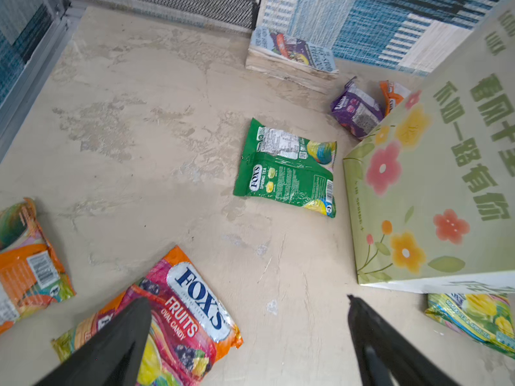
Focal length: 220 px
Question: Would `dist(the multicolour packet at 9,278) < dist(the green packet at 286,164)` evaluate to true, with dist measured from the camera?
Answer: yes

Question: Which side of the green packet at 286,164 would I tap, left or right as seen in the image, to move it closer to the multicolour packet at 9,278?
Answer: right

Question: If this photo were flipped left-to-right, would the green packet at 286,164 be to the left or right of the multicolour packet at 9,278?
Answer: left

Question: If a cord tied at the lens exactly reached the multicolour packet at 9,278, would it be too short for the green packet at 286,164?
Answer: yes

